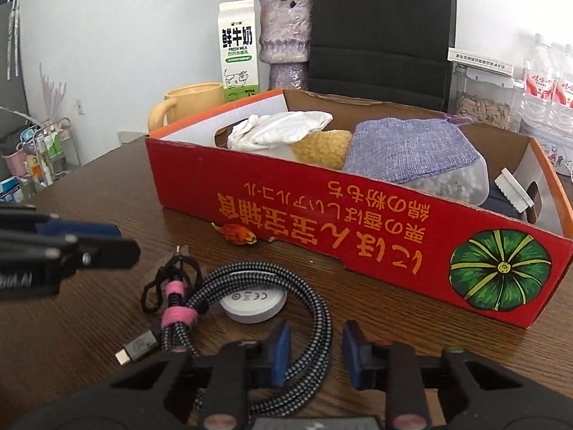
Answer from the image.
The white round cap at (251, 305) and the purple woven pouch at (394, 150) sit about 5 in from each other.
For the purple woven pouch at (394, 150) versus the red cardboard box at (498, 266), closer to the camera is the red cardboard box.
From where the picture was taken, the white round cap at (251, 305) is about 6 in away.
